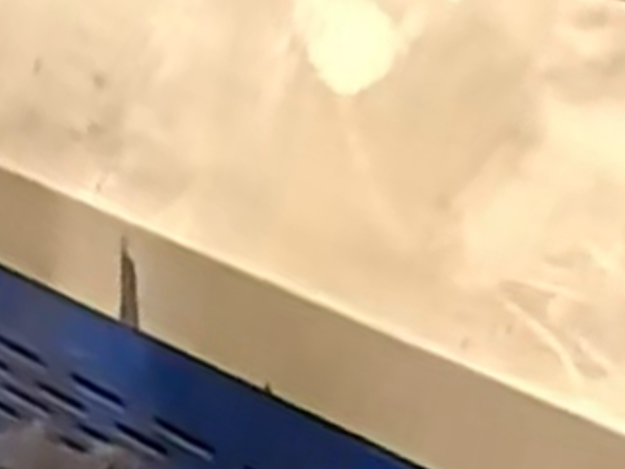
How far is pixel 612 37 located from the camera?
2.086ft

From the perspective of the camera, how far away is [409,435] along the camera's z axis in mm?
637

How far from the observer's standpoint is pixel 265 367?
689mm

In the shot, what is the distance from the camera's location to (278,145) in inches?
26.99

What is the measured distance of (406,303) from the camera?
2.032ft

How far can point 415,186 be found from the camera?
2.116 feet

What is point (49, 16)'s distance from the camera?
78.2 cm

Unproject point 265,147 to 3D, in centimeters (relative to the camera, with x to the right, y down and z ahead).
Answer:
(-2.2, -4.1, 68.8)

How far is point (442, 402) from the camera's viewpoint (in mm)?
615

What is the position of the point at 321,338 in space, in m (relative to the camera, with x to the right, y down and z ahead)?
(0.004, 0.047, 0.655)

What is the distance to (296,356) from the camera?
671 millimetres

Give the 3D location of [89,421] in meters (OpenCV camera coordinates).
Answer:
(-0.124, 0.105, 0.817)

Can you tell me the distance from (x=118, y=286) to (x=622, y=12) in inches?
11.27

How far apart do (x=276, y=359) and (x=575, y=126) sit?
0.580 feet

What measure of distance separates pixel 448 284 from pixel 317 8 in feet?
0.578

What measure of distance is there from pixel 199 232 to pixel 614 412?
22.2cm
